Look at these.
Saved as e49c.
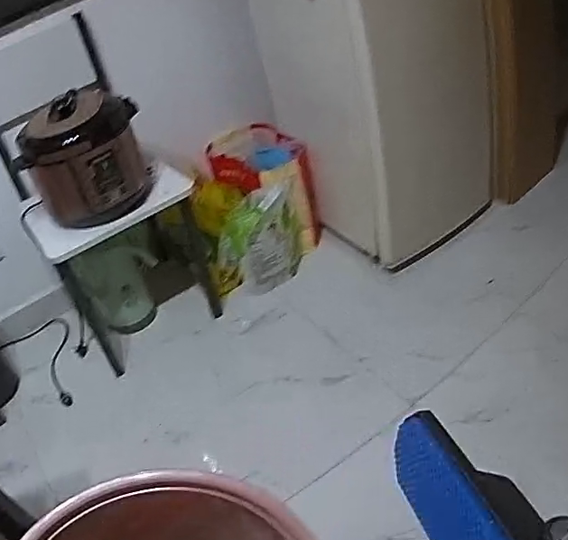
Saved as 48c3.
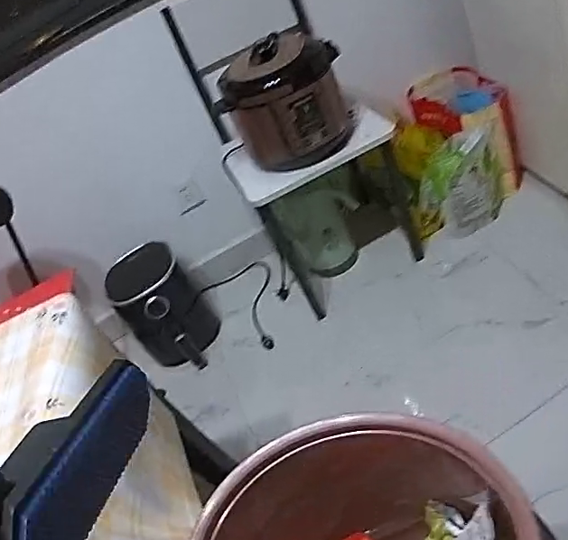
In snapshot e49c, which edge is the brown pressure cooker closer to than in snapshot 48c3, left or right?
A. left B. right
A
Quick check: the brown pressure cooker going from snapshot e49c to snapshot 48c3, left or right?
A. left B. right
B
